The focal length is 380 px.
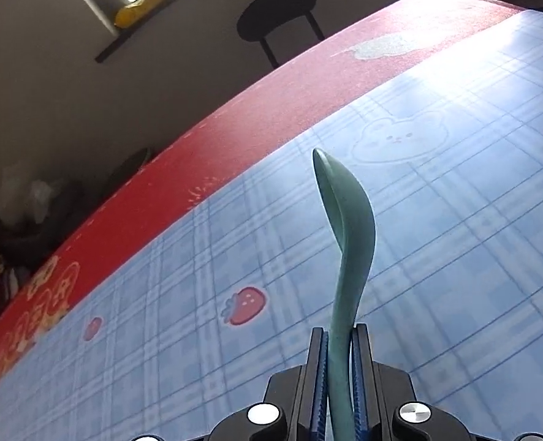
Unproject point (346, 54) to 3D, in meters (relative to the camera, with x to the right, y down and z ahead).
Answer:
(0.073, -0.176, 0.367)

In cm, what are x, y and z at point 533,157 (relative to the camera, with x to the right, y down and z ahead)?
(12.5, -3.4, 15.1)

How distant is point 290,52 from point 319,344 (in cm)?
111.1

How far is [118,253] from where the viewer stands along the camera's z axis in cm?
36.5

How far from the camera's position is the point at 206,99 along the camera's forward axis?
3.783 ft

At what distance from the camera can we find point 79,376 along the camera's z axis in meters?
0.266

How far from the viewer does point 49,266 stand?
0.529 metres

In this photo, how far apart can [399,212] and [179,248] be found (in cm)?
17.5

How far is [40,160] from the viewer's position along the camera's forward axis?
3.735 ft

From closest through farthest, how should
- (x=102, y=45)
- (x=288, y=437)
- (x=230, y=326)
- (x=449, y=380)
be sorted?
(x=288, y=437) < (x=449, y=380) < (x=230, y=326) < (x=102, y=45)

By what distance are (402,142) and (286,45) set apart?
3.189 ft

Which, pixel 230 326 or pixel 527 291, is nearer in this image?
pixel 527 291

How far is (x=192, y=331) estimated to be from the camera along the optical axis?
0.215 m

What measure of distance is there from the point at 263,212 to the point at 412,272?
121 millimetres

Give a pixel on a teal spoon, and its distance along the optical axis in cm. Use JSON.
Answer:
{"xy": [350, 234], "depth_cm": 11.9}

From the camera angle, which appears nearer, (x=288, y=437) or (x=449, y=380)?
(x=288, y=437)

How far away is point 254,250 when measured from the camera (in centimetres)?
23.0

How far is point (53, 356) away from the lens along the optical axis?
1.059 ft
